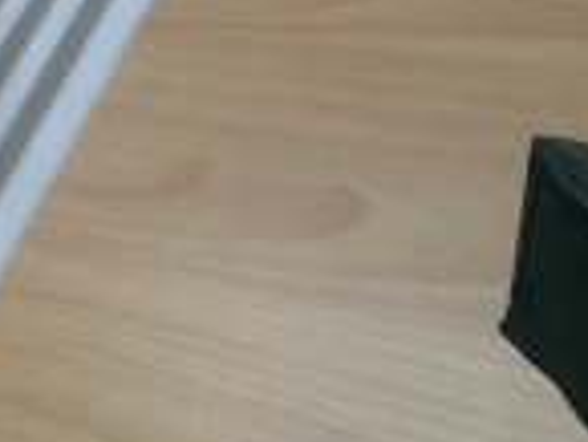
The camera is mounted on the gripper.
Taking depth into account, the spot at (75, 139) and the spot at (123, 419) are 8.3 centimetres apart.
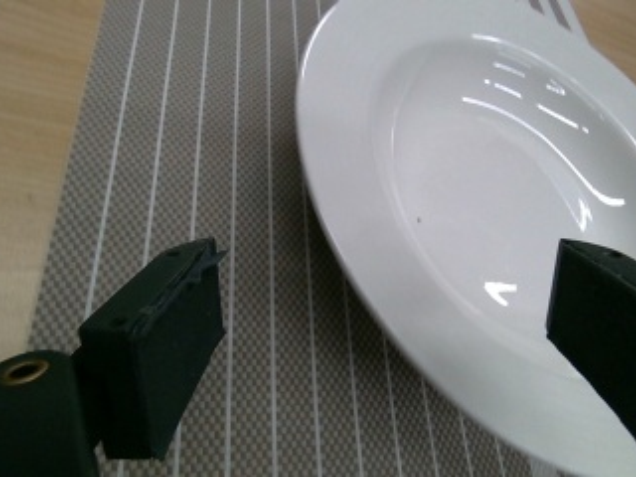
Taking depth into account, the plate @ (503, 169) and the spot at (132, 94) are 16.1 centimetres apart.
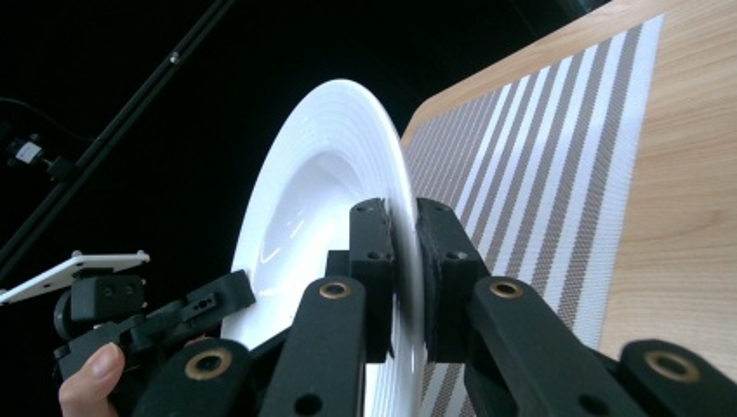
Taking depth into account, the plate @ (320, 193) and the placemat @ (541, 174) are 18.3 centimetres apart.
